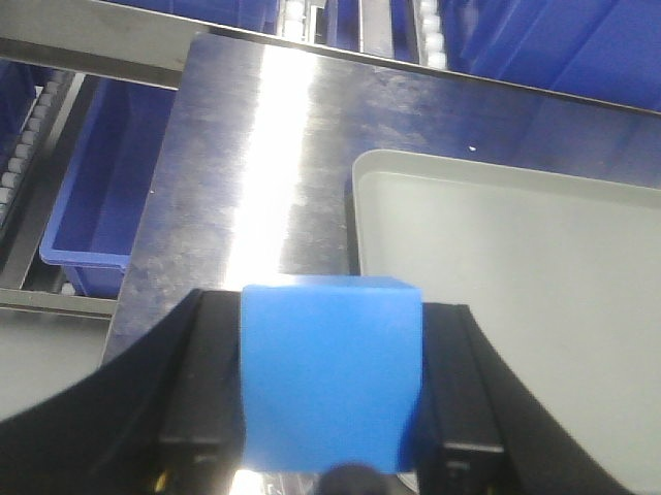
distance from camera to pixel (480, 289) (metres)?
0.345
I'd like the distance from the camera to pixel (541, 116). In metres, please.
0.508
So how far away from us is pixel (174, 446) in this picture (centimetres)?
7.6
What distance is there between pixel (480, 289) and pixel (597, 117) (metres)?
0.301
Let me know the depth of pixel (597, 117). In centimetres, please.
53.0
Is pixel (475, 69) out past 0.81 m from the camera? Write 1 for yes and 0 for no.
0
